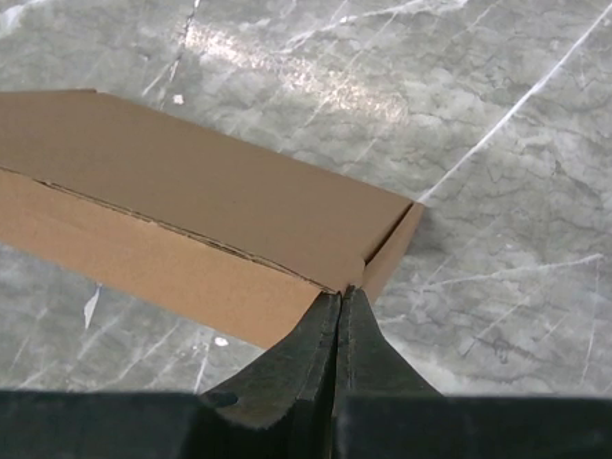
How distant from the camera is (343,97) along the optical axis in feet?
0.962

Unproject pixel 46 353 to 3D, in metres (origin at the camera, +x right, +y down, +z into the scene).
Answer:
(-0.164, 0.079, 0.359)

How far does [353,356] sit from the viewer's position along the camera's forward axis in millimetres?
94

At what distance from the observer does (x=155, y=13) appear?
0.321 meters

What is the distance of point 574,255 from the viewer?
0.265 meters

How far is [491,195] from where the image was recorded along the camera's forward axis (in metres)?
0.275

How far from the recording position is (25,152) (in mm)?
208

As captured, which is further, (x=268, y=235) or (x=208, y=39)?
(x=208, y=39)

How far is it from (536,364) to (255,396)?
0.784 feet

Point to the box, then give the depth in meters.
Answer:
[160, 182], 0.210 meters

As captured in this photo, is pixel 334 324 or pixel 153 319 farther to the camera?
pixel 153 319

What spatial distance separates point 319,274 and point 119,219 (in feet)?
0.222

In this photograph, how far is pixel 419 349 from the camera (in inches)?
11.44

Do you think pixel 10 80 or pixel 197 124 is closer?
pixel 197 124

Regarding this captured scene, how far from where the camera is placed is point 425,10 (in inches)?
10.95

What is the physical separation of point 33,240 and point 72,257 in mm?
16

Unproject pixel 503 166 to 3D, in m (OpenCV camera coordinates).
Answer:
(0.102, -0.033, 0.272)

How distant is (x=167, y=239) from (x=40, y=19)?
0.794 ft
